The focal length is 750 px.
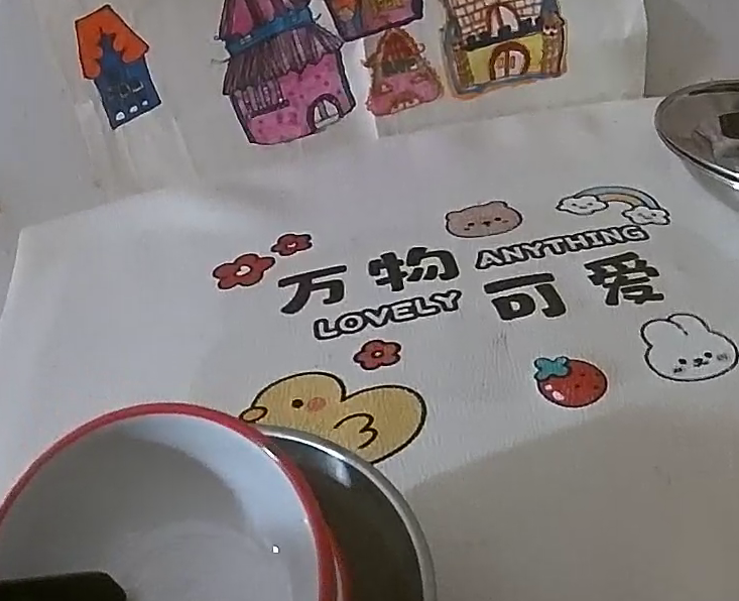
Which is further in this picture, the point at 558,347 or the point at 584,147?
the point at 584,147

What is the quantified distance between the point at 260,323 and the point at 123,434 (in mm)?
194

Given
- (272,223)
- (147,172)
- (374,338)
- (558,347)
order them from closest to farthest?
(558,347), (374,338), (272,223), (147,172)

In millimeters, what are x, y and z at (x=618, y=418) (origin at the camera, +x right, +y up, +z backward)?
(92, -40, -262)

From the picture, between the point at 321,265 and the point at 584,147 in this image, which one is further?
the point at 584,147

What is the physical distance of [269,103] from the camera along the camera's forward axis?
0.478m

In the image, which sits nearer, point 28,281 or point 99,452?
point 99,452

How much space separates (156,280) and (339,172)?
0.134 m

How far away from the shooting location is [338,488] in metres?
0.165

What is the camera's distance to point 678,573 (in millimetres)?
207

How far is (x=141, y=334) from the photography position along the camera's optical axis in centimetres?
35.9

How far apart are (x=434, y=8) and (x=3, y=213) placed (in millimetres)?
323

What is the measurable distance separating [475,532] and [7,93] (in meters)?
0.405

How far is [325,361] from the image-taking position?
0.317 metres

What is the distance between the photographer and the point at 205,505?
0.159 metres

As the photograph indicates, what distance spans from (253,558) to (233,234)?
0.953 feet

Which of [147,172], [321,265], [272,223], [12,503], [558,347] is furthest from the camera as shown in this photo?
[147,172]

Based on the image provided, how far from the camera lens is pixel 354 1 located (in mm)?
444

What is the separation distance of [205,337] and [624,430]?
194 millimetres

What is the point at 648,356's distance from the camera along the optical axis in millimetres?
286

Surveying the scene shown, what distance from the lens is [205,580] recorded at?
151 mm

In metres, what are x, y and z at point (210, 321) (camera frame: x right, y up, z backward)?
(-0.076, -0.009, -0.357)

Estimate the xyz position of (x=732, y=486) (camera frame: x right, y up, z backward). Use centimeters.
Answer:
(12.5, -5.6, -22.9)
